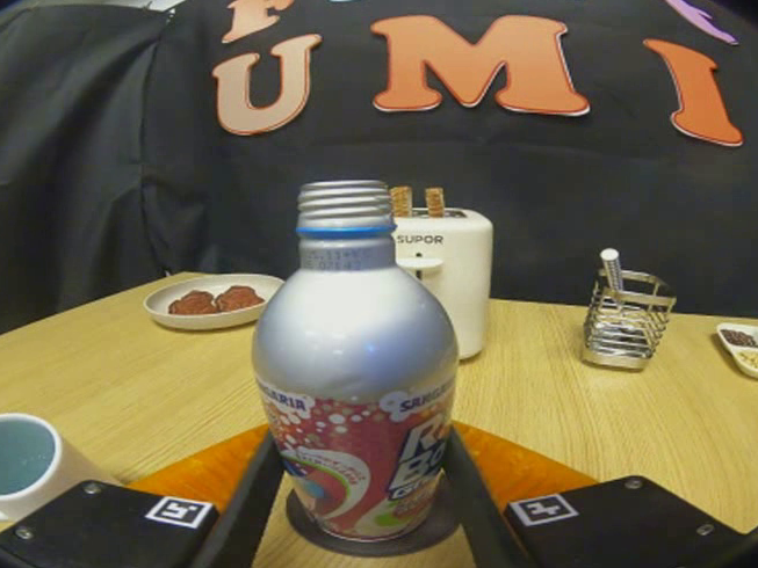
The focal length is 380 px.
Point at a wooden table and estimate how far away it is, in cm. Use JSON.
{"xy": [122, 378], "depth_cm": 35.4}
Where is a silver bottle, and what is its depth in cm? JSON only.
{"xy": [354, 368], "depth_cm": 9.7}
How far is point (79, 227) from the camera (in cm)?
71.8
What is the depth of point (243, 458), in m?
0.117
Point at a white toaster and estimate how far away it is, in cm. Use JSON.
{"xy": [455, 274], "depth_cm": 32.6}
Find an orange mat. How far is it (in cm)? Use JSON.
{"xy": [186, 479], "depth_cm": 9.7}
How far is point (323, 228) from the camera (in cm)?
10.1
